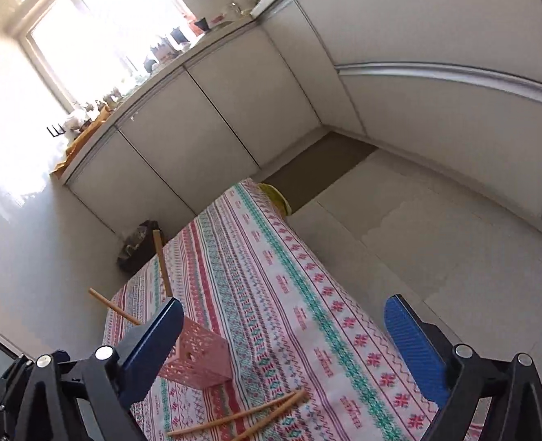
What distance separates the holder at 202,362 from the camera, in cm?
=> About 26.9 cm.
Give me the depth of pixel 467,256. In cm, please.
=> 48.4 cm from the camera.
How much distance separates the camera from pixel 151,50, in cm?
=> It's roughly 120.9 cm from the lens.
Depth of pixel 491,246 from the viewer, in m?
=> About 0.452 m.
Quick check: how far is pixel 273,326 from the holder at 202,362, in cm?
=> It comes to 10.9 cm.
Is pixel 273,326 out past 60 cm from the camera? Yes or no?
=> No
